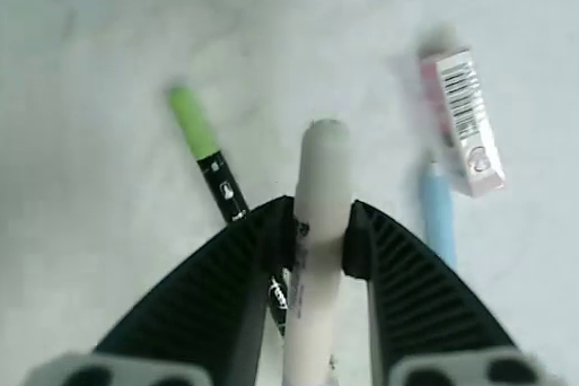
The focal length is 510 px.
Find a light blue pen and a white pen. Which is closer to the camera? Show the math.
Light blue pen: pixel (439, 216), depth ≈ 20.8 cm
White pen: pixel (322, 175), depth ≈ 12.4 cm
Depths: 12.4 < 20.8
Closer to the camera: white pen
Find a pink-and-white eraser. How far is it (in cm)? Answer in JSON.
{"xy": [465, 117], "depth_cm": 20.0}
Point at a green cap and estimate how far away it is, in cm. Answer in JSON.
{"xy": [202, 147], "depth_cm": 18.6}
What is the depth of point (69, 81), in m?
0.178
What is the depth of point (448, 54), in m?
0.202
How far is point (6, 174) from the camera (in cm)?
17.7
